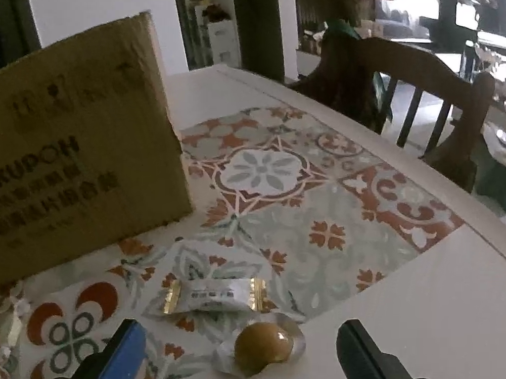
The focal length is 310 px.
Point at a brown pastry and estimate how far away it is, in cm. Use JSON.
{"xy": [263, 343], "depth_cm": 14.4}
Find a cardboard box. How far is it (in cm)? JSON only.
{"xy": [55, 158], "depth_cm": 16.4}
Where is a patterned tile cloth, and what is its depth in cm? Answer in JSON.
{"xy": [296, 206], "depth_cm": 23.3}
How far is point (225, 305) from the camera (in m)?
0.169
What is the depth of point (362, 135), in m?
0.305
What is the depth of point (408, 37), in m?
2.298
